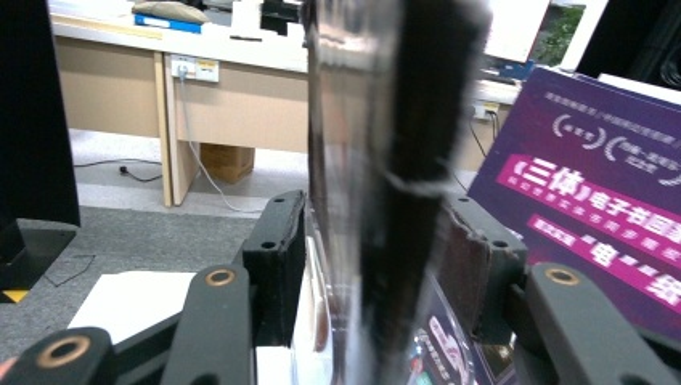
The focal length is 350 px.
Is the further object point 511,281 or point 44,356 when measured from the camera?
point 511,281

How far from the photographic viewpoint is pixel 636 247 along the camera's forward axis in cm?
18.2

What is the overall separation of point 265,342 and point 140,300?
31.4 centimetres

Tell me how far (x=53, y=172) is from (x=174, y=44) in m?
0.60

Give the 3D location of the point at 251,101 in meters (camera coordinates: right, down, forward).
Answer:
(-0.364, -0.374, 1.426)

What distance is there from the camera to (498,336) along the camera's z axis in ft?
0.26

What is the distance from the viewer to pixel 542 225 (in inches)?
9.07

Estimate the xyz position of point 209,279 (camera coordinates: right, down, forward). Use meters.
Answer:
(-0.026, 0.017, 0.069)

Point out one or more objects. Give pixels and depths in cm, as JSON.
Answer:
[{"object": "purple-covered book", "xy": [593, 217], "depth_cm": 20.4}]

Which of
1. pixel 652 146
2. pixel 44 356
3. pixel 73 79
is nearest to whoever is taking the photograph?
pixel 44 356

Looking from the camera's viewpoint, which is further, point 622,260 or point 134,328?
point 134,328

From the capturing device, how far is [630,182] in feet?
0.62

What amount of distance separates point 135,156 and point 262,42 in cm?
106.9

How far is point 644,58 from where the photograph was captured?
3.689 feet

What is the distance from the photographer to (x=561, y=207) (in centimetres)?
22.1

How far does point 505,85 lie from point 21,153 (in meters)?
1.87

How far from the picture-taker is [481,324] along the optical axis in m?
0.08

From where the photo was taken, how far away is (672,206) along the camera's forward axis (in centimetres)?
17.3
